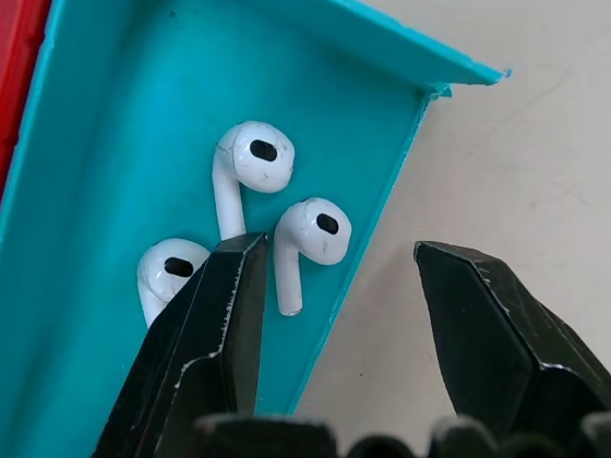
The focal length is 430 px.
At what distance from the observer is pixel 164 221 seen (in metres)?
0.11

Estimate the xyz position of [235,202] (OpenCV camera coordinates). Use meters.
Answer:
(-0.016, -0.006, 0.101)

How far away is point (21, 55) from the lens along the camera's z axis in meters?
0.07

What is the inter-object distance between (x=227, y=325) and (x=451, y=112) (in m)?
0.08

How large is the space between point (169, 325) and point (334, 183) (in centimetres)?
5.5

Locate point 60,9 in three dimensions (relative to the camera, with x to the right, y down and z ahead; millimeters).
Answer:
(-38, -34, 67)

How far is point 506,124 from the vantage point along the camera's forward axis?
111mm

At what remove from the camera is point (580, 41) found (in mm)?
109

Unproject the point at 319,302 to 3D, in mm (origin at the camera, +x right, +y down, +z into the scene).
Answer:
(4, 19, 114)

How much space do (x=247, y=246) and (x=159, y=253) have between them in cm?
2.1

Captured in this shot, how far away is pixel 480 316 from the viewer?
0.238ft

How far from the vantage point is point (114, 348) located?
4.40 inches

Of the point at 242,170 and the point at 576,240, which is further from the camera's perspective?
the point at 576,240

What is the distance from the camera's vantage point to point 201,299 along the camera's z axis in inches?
2.79

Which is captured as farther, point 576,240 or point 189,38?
point 576,240

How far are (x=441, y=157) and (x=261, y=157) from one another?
4.7cm

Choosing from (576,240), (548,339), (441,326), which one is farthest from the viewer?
(576,240)

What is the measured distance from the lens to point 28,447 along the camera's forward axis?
4.60 inches

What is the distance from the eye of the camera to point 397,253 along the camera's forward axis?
0.373ft

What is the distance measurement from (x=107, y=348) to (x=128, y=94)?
0.06 metres

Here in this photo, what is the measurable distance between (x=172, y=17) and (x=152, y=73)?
0.01 metres

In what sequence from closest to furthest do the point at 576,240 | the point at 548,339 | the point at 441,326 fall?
the point at 548,339 → the point at 441,326 → the point at 576,240
